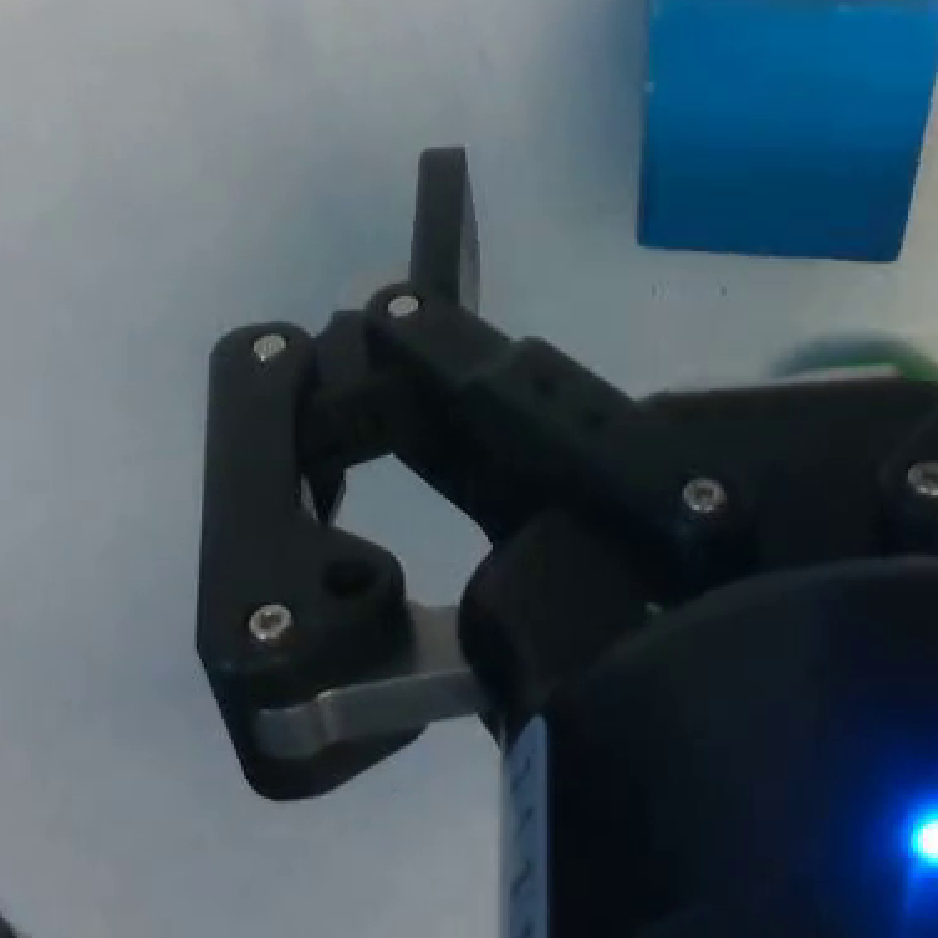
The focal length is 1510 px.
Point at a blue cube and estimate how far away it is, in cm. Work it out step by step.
Position in the image: (794, 3)
Edges: (647, 68), (933, 81)
Apparent size = √((933 - 647)² + (81 - 68)²) = 286 px
True size ≈ 4.8 cm
Depth = focal length × true size / apparent size = 1510 × 4.8 / 286 = 25.3 cm
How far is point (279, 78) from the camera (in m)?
0.32
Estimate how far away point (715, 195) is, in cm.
27.0
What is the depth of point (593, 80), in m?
0.31
